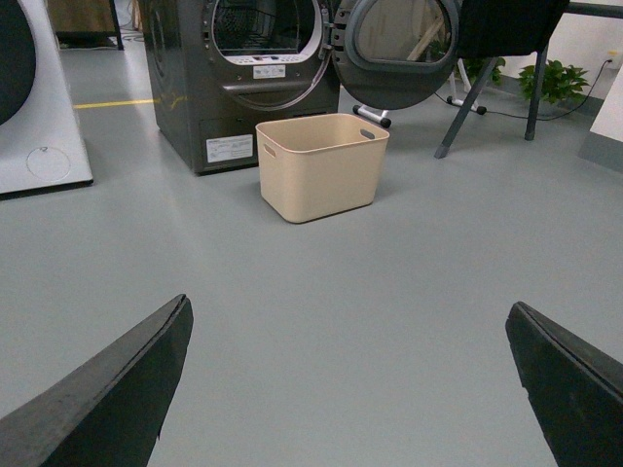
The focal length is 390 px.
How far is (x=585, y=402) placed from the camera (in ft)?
0.248

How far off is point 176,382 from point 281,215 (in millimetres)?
1141

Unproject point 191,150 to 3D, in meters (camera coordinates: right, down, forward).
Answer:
(-0.426, -0.316, 1.375)

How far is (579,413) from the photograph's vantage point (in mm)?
77

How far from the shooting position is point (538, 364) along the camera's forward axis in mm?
87

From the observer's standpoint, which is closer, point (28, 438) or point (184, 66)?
point (28, 438)

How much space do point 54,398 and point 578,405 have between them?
0.098 m

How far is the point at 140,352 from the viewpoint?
0.076m

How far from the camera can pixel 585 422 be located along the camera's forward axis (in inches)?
2.98

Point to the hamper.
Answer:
[321,163]

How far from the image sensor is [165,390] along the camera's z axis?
3.45 inches

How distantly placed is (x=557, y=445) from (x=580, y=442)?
0.035 ft

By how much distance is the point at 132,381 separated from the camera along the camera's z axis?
73mm

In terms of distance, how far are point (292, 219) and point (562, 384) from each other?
3.662 feet

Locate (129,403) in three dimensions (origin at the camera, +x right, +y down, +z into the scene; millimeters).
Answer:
(-34, 31, 73)

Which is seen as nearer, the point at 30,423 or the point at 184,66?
the point at 30,423

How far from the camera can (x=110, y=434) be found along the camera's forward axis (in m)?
0.068
